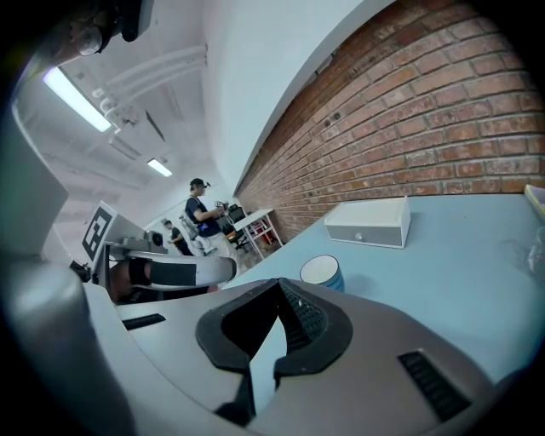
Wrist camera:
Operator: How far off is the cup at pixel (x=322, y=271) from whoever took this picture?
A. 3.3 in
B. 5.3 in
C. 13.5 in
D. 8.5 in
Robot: D
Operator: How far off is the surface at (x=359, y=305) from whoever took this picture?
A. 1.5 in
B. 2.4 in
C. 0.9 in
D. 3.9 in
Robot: B
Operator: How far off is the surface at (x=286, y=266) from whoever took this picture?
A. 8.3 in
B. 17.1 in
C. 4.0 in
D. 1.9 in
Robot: B
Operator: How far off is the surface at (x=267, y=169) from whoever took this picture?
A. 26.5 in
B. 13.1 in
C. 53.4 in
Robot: C
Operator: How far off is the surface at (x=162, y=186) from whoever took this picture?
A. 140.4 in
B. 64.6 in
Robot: A
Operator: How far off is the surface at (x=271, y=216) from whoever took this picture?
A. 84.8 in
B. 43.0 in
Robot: A
